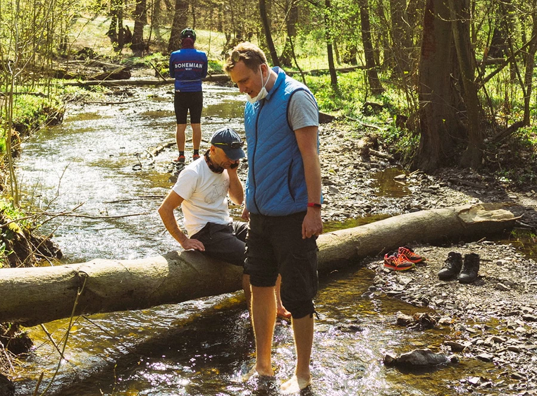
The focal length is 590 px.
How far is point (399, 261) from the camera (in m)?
6.234
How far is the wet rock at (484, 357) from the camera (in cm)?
429.7
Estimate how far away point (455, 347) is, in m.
4.480
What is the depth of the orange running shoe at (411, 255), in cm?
638.3
